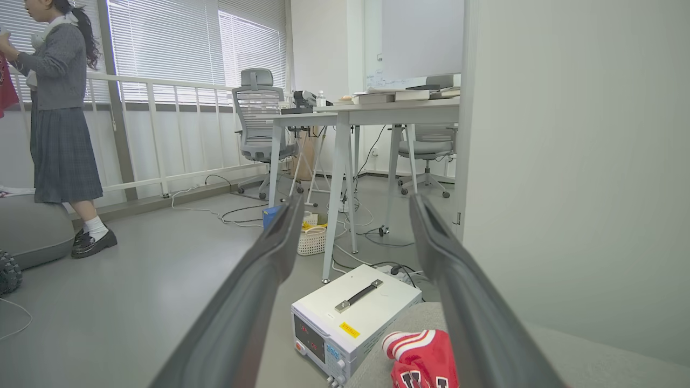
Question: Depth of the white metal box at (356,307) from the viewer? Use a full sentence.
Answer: From where the picture was taken, the white metal box at (356,307) is about 77.0 centimeters away.

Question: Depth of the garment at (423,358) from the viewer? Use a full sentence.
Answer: From where the picture was taken, the garment at (423,358) is about 30.3 centimeters away.

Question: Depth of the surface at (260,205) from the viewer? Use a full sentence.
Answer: From where the picture was taken, the surface at (260,205) is about 228.2 centimeters away.

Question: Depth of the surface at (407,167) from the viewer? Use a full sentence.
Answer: From where the picture was taken, the surface at (407,167) is about 307.4 centimeters away.

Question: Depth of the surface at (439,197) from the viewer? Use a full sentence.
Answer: From where the picture was taken, the surface at (439,197) is about 245.2 centimeters away.

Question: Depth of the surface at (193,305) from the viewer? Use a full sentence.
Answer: From where the picture was taken, the surface at (193,305) is about 104.2 centimeters away.

